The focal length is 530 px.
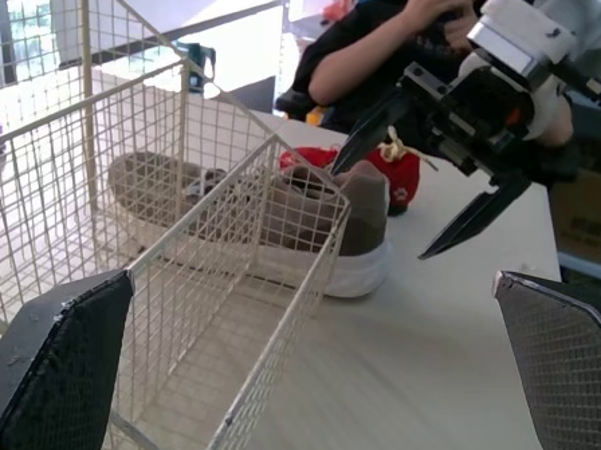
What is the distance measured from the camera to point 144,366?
0.35 metres

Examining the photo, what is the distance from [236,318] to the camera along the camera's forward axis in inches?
16.61

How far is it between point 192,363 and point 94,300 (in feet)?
1.03

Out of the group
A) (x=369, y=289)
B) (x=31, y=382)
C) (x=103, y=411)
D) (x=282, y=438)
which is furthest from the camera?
(x=369, y=289)

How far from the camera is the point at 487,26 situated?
0.33 meters

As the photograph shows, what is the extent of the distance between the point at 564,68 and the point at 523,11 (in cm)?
4.2

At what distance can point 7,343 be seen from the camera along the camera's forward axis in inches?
2.61

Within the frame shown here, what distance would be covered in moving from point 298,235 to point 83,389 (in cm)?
33.4

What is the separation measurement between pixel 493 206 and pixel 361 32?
91.0cm

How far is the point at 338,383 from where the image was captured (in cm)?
38.6

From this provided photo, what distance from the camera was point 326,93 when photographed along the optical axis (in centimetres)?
113.8

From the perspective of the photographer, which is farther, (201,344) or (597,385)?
(201,344)

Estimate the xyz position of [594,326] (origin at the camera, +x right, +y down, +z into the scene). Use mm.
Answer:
(40, 14, 73)

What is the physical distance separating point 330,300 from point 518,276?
1.227ft

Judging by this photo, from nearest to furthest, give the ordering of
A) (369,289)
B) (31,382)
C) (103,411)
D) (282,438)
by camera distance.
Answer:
(31,382), (103,411), (282,438), (369,289)

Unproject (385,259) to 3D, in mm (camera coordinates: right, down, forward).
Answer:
(77, 31, 483)

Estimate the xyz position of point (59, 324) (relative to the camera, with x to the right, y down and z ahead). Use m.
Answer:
(-0.033, 0.014, 0.070)

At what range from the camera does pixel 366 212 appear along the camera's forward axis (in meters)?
0.43

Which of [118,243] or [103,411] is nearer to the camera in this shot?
[103,411]

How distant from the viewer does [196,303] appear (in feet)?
1.35

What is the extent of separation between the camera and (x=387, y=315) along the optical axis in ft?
1.50

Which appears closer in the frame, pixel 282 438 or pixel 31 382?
pixel 31 382

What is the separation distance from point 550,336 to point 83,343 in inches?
2.80
